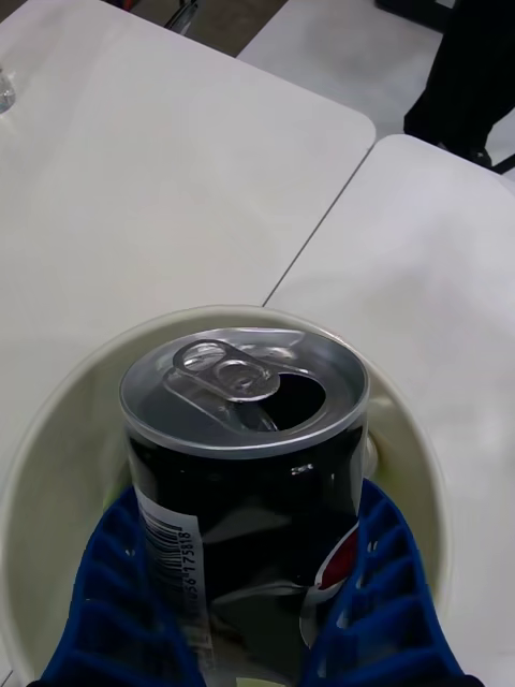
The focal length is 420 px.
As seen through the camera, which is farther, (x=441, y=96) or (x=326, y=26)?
(x=326, y=26)

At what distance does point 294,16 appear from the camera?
1886mm

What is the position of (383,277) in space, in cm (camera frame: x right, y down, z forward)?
(14.4, -7.7, 47.6)

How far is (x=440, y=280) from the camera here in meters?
0.474

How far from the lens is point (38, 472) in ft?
0.708

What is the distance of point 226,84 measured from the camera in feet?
1.912

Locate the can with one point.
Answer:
(246, 472)

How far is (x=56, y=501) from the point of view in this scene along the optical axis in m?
0.232

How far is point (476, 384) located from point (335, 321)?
160 mm

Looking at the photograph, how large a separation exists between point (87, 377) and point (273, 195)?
0.364 meters

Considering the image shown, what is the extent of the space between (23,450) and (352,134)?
0.528 meters

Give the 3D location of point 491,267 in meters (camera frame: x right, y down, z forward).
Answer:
(0.270, -0.089, 0.479)

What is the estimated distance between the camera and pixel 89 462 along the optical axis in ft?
0.847

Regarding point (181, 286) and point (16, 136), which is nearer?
point (181, 286)

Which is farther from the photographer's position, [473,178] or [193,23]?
[193,23]

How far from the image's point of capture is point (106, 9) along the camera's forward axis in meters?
0.639

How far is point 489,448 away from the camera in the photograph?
0.416m

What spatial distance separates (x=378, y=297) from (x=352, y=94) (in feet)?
5.232
